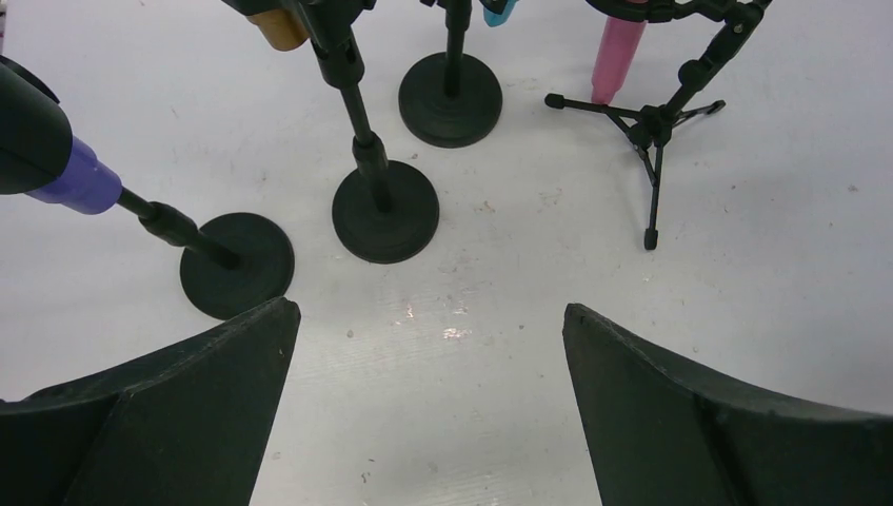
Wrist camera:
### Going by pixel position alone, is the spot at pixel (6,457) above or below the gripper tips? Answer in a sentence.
The spot at pixel (6,457) appears below the gripper tips in the camera image.

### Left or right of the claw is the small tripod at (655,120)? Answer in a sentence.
For alignment with the small tripod at (655,120), the direction of travel is right.

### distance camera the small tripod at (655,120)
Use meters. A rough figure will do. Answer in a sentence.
The camera is separated from the small tripod at (655,120) by 0.43 meters.

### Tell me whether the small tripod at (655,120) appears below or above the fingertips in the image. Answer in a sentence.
The small tripod at (655,120) appears above the fingertips in the image.

